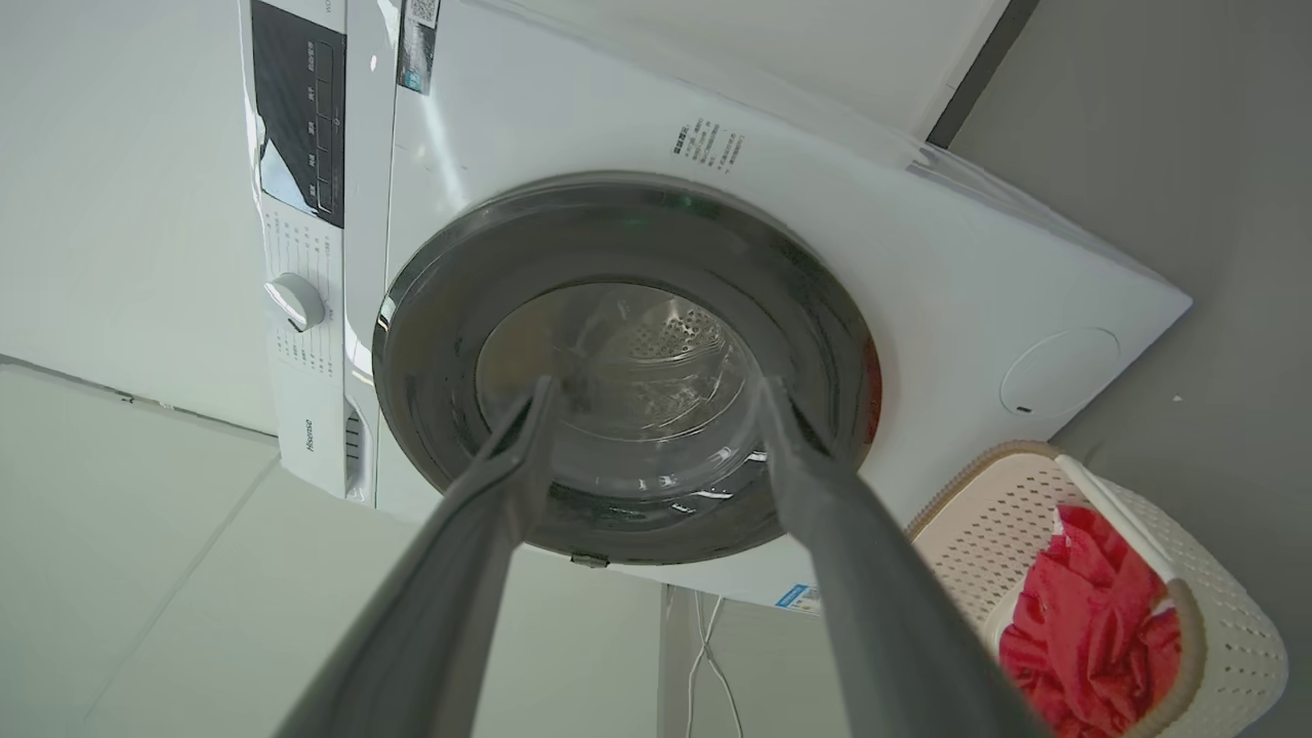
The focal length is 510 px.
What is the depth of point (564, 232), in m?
0.380
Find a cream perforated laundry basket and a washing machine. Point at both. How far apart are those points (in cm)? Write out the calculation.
Cream perforated laundry basket: at (981, 531), depth ≈ 52.7 cm
Washing machine: at (544, 213), depth ≈ 36.5 cm
Difference across the image ≈ 50.9 cm
Depth difference = 52.7 − 36.5 = 16.2 cm
Distance = √(difference across the image² + depth difference²) = √(50.9² + 16.2²) = 53.4 cm
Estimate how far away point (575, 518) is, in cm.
62.8
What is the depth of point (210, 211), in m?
1.189
